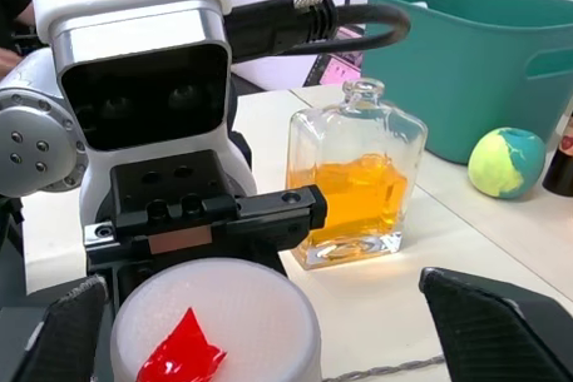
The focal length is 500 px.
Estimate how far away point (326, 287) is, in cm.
39.1
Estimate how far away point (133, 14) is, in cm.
10.9
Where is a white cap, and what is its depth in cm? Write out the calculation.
Position in the image: (216, 347)
Opposite edges: (113, 368), (320, 368)
Span in the image = 320 − 113 = 207 px
True span ≈ 3.4 cm
Distance from the camera = focal length × true span ÷ span in the image = 500 × 3.4 ÷ 207 = 8.2 cm
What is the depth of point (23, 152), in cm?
23.2
